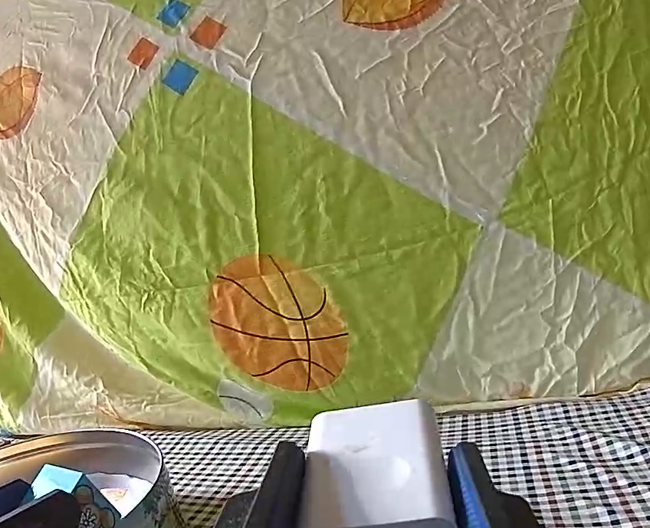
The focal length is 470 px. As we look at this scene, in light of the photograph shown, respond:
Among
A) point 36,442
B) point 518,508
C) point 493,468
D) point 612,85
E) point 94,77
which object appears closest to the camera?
point 518,508

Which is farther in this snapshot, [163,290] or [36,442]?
[163,290]

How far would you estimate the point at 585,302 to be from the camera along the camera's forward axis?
0.458 m

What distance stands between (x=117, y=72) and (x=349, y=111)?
0.314 metres

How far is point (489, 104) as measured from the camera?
47.3 centimetres

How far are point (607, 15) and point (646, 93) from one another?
4.30 inches

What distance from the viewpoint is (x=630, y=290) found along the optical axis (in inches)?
17.60

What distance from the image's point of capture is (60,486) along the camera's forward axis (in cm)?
15.8

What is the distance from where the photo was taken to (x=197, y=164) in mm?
524

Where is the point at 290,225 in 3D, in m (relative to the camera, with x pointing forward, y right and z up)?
(0.508, -0.037, 0.042)

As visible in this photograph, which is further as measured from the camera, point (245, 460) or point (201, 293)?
point (201, 293)

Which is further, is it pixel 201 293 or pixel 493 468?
pixel 201 293

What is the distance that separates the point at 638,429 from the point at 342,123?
43.8 centimetres

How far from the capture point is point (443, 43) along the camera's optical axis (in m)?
0.480

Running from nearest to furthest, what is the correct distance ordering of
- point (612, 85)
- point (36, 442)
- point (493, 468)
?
1. point (493, 468)
2. point (36, 442)
3. point (612, 85)

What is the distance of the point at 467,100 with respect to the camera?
477 millimetres

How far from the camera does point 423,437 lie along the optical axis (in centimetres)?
11.0

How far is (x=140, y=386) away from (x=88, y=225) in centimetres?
22.0

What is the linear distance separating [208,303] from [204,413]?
0.150 m

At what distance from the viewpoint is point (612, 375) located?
0.451m

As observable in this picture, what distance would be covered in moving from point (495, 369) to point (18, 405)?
26.47 inches

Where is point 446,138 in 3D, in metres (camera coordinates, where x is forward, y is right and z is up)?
(0.481, 0.126, 0.137)

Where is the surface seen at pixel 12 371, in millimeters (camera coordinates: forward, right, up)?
(591, -482, -141)
